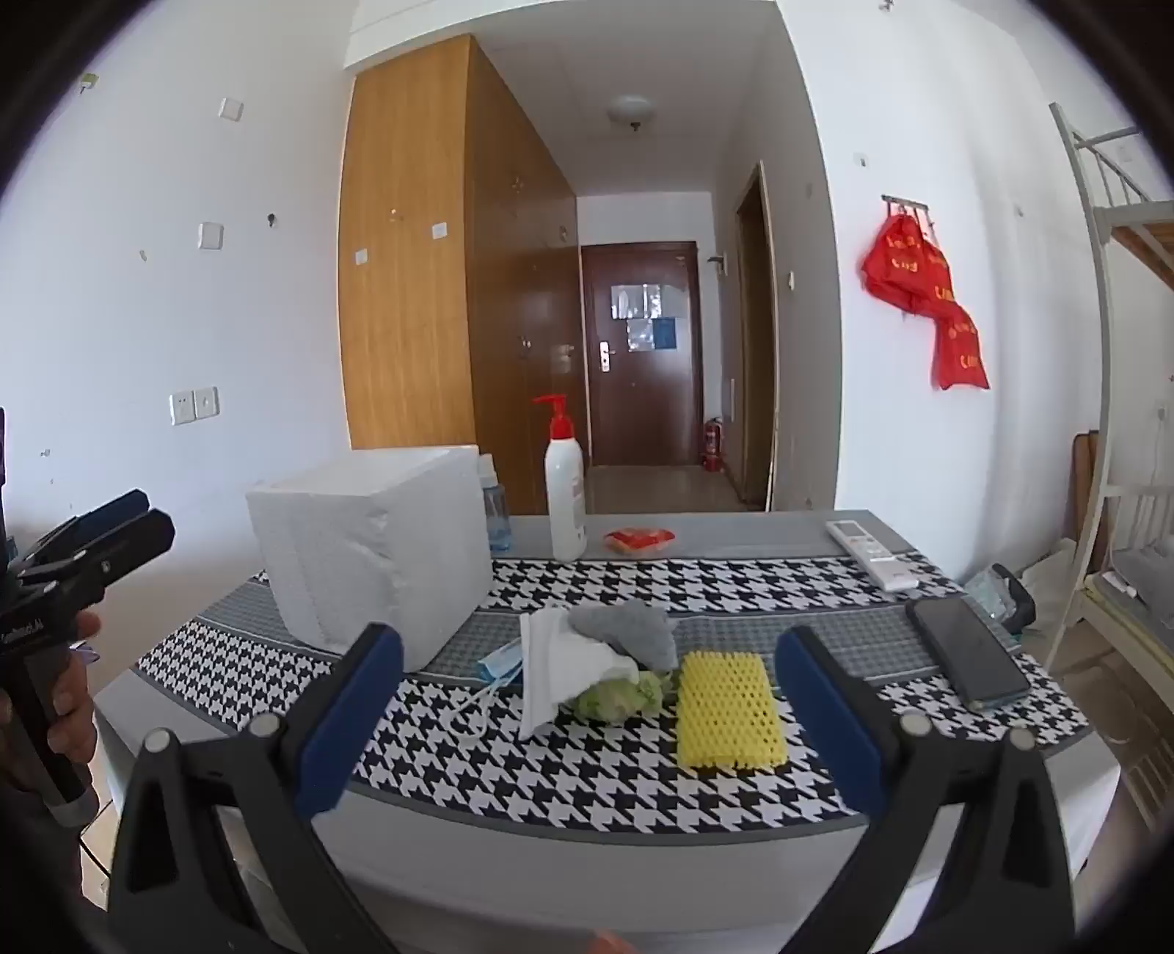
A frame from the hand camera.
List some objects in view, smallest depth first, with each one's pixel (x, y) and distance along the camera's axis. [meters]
yellow foam net: [728, 718], 0.266 m
white cloth: [560, 663], 0.292 m
gray cloth: [635, 628], 0.317 m
white foam box: [397, 538], 0.322 m
blue face mask: [504, 665], 0.336 m
white remote control: [889, 572], 0.412 m
white pump bottle: [563, 466], 0.521 m
red plastic packet: [630, 541], 0.554 m
clear blue bottle: [500, 535], 0.596 m
red bag: [903, 269], 0.992 m

